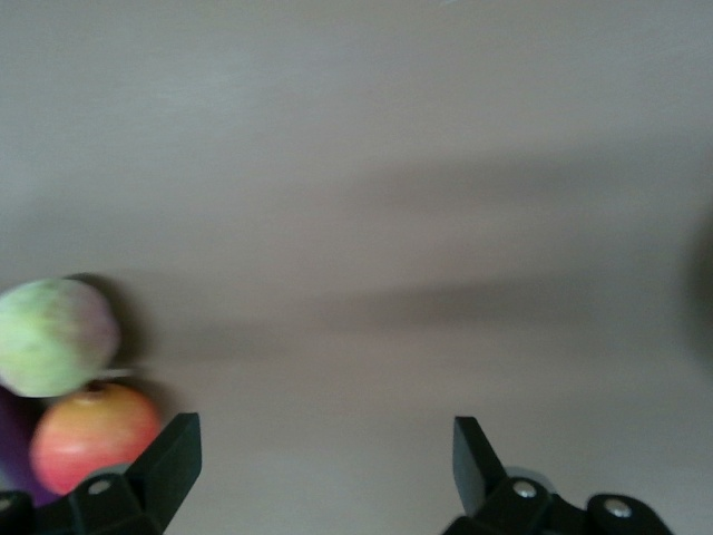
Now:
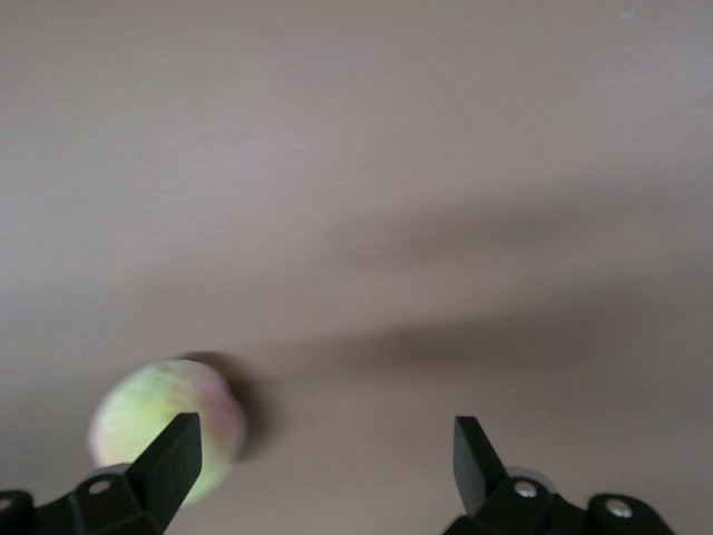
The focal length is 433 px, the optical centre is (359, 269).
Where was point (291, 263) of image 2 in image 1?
[164, 205]
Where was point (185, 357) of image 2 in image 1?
[77, 279]
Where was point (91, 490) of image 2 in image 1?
on the gripper
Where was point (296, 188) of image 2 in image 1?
[167, 140]
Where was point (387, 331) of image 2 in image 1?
[245, 270]
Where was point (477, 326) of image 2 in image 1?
[320, 271]
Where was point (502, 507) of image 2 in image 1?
on the gripper
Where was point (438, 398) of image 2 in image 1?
[288, 329]
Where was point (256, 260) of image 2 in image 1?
[135, 200]
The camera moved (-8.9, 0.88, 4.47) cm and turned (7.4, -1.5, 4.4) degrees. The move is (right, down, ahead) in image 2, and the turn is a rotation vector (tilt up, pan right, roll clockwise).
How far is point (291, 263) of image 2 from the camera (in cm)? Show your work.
Same point in image 1: (164, 205)
Lens distortion: small
With the camera's turn undone = (164, 205) rotated by (-7.4, 1.5, -4.4) degrees = (177, 276)
Disparity in x = 177 - 291 = -114 px
Pixels from centre = 177 - 359 = -182 px
Depth = (focal length · move right - pixels from centre · move ahead) / disparity = (433 · (-8.9) - (-182) · 4.47) / (-114) = (-3853.7 - (-813.54)) / (-114) = -3040.16 / (-114) = 26.7 cm
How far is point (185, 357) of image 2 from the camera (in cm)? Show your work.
Same point in image 1: (77, 279)
Lens distortion: small
With the camera's turn undone = (77, 279) rotated by (-7.4, 1.5, -4.4) degrees = (93, 356)
Disparity in x = 93 - 185 = -92 px
Pixels from centre = 93 - 359 = -266 px
Depth = (focal length · move right - pixels from centre · move ahead) / disparity = (433 · (-8.9) - (-266) · 4.47) / (-92) = (-3853.7 - (-1189.02)) / (-92) = -2664.68 / (-92) = 29.0 cm
